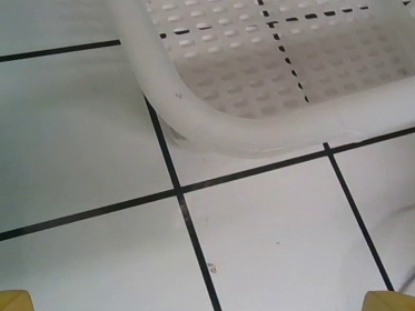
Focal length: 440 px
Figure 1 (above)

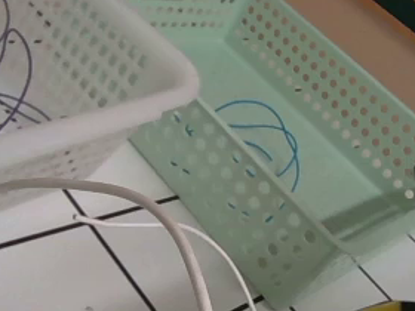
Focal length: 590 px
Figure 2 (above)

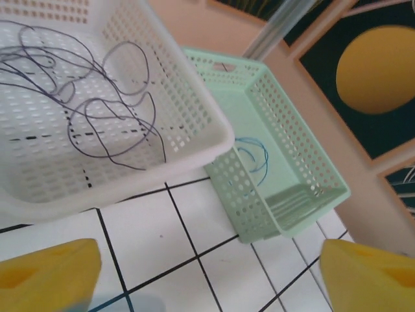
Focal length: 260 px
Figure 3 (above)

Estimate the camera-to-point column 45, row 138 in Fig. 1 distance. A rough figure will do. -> 23 cm
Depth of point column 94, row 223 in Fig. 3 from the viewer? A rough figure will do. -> 28 cm
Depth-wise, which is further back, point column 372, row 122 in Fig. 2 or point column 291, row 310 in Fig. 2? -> point column 372, row 122 in Fig. 2
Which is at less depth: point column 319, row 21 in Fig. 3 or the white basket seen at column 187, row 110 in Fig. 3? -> the white basket seen at column 187, row 110 in Fig. 3
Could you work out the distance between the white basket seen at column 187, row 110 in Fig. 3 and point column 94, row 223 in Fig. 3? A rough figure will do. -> 19 cm
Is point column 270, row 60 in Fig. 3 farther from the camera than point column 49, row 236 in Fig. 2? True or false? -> true
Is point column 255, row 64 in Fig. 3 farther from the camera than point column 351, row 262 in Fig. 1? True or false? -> true
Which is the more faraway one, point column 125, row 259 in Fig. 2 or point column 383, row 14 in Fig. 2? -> point column 383, row 14 in Fig. 2
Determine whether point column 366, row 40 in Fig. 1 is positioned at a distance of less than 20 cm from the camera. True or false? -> false
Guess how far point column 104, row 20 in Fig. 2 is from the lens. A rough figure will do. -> 40 cm
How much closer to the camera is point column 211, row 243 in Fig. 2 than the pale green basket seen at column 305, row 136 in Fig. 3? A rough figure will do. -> 13 cm
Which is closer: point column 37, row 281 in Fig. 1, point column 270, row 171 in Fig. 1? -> point column 37, row 281 in Fig. 1
